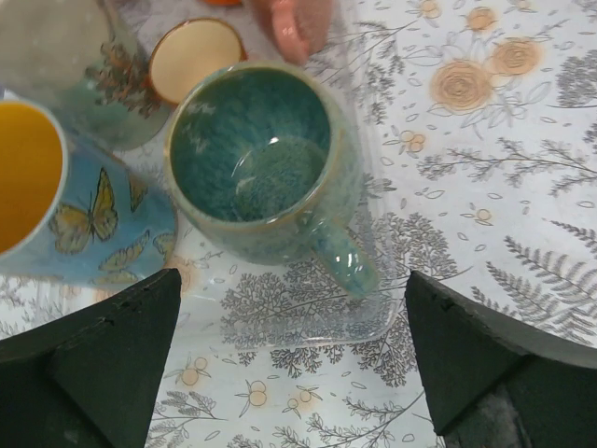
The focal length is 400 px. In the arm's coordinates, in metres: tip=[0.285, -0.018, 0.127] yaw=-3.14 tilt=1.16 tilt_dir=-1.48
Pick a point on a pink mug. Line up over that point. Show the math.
Pink mug: pixel (295, 21)
Spot straight below the gripper: (328, 306)
Error right in the picture ≈ -0.008 m
Error up in the picture ≈ 0.162 m
Picture right, in the arm's axes = (cos(yaw), sin(yaw)) = (cos(-3.14), sin(-3.14)) = (-1.000, -0.002)
Picture up, in the arm's axes = (-sin(yaw), cos(yaw)) = (0.002, -1.000)
Move = error right × picture right + error up × picture up = -0.008 × (-1.000, -0.002) + 0.162 × (0.002, -1.000) = (0.008, -0.162) m
Goal = tip + move = (0.285, -0.018) + (0.008, -0.162) = (0.293, -0.180) m
Distance to move = √(0.008² + (-0.162)²) = 0.162 m
Lined up before the move (within 0.02 m)? 0.162 ≥ 0.02, so no
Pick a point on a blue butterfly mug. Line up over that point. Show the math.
Blue butterfly mug: pixel (1, 176)
Spot straight below the gripper: (328, 306)
Error right in the picture ≈ -0.167 m
Error up in the picture ≈ 0.064 m
Picture right, in the arm's axes = (cos(yaw), sin(yaw)) = (cos(-3.14), sin(-3.14)) = (-1.000, -0.002)
Picture up, in the arm's axes = (-sin(yaw), cos(yaw)) = (0.002, -1.000)
Move = error right × picture right + error up × picture up = -0.167 × (-1.000, -0.002) + 0.064 × (0.002, -1.000) = (0.167, -0.064) m
Goal = tip + move = (0.285, -0.018) + (0.167, -0.064) = (0.452, -0.082) m
Distance to move = √(0.167² + (-0.064)²) = 0.179 m
Lined up before the move (within 0.02 m)? 0.179 ≥ 0.02, so no
